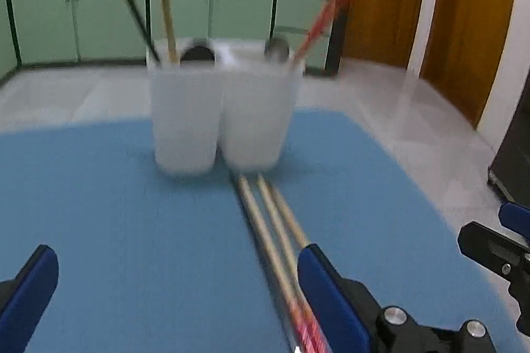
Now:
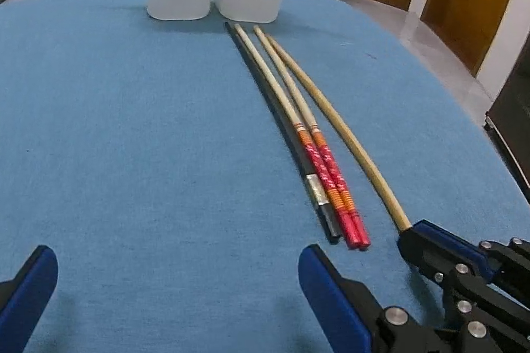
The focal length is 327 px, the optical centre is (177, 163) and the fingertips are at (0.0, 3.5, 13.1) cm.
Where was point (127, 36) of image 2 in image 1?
[138, 195]
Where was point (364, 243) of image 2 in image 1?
out of view
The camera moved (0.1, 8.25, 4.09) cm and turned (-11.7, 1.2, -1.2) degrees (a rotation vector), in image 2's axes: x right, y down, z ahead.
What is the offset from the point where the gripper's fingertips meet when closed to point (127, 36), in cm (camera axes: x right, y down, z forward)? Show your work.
In image 1: (138, 195)
Lens distortion: too large to triangulate
Depth ≈ 28.0 cm
Right of the camera ≈ -4.6 cm
Down from the camera ≈ -11.7 cm
Offset = (right, down, depth) - fingertips = (-4.6, -11.7, 28.0) - (0.0, 3.5, 13.1) = (-4.6, -15.2, 14.9) cm
Would the fingertips close on that exact spot? no
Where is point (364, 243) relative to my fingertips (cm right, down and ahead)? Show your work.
In image 1: out of view, so can't triangulate
Depth ≈ 14.4 cm
Right of the camera ≈ 9.6 cm
Down from the camera ≈ 4.1 cm
Offset = (right, down, depth) - fingertips = (9.6, 4.1, 14.4) - (0.0, 3.5, 13.1) = (9.6, 0.6, 1.3) cm
Would the fingertips close on that exact spot? no
